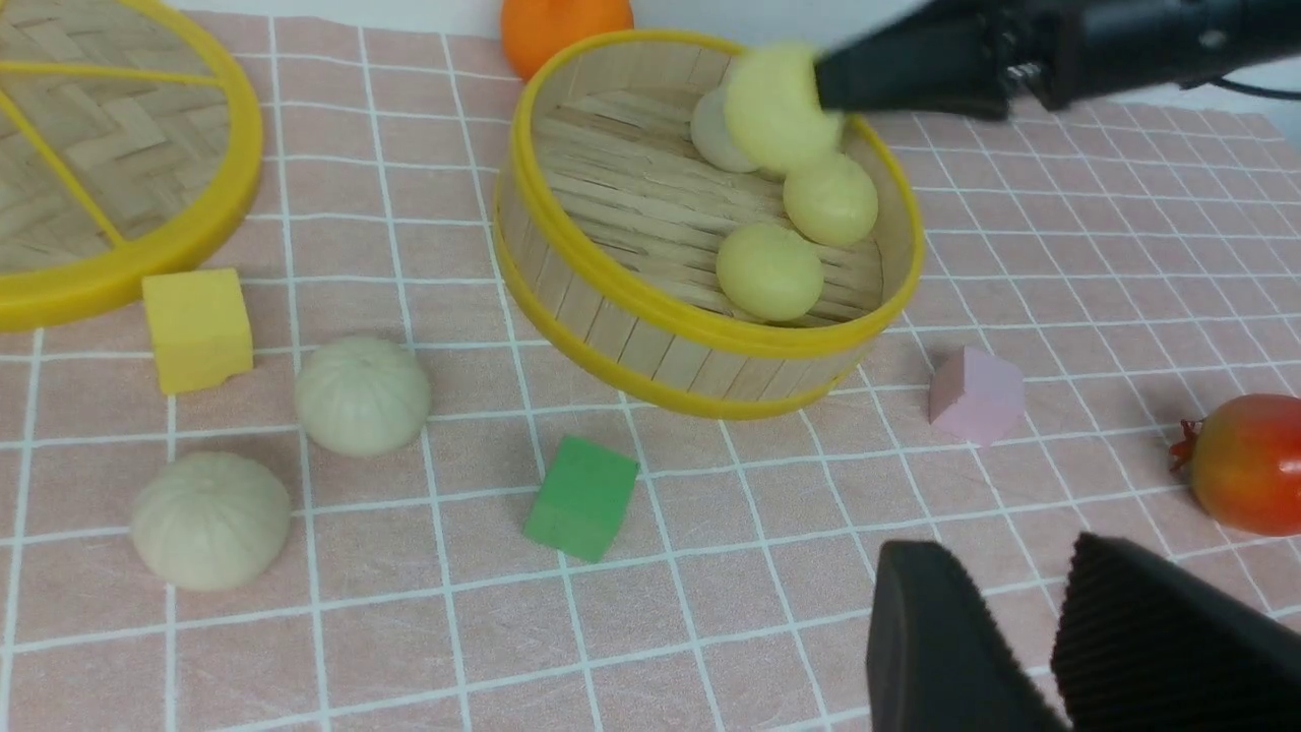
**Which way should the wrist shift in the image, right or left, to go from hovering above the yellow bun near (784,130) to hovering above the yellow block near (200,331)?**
Left

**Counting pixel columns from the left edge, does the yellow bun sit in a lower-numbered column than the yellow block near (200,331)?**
No

